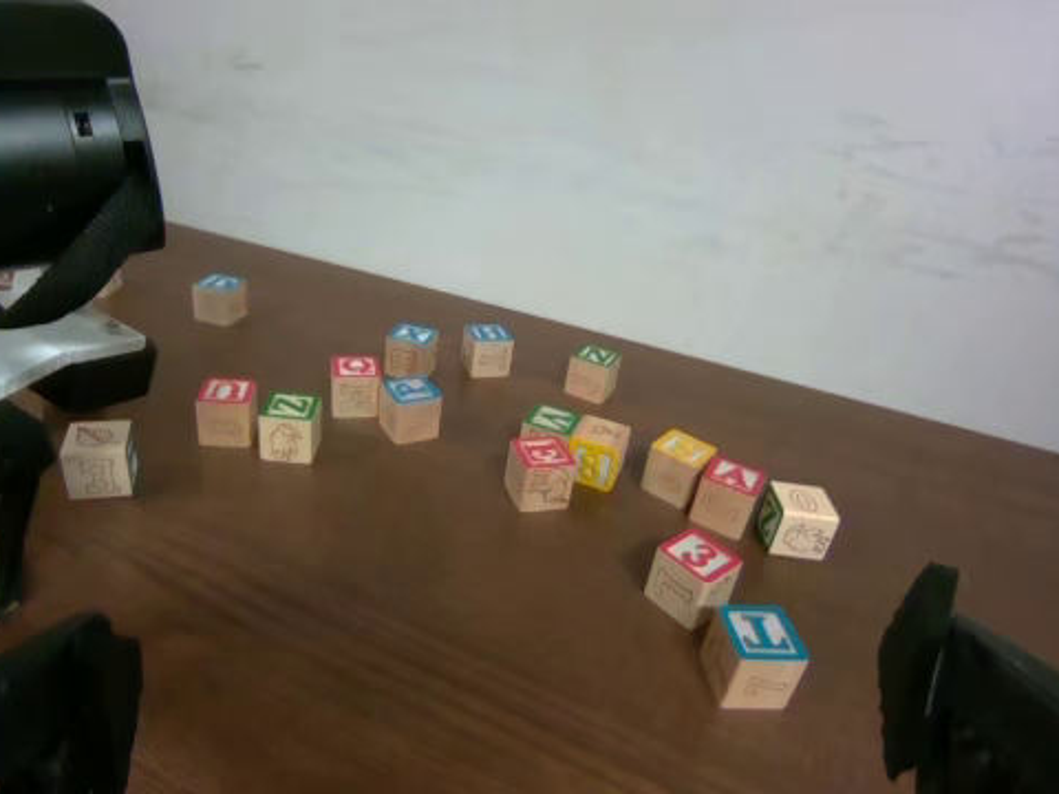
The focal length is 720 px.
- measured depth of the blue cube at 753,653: 29 centimeters
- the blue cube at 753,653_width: 4 centimeters
